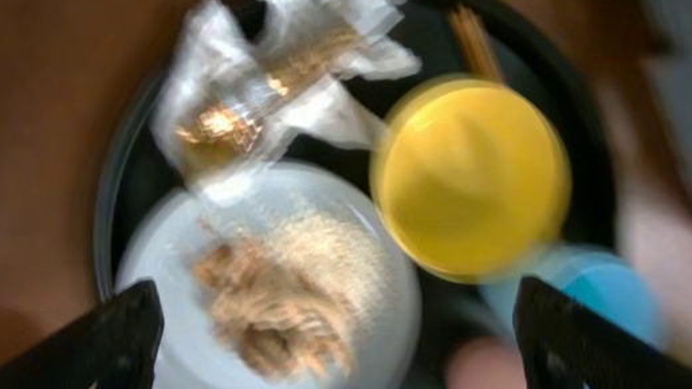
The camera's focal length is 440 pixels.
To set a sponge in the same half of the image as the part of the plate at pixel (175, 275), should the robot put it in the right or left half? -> left
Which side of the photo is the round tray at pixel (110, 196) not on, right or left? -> right
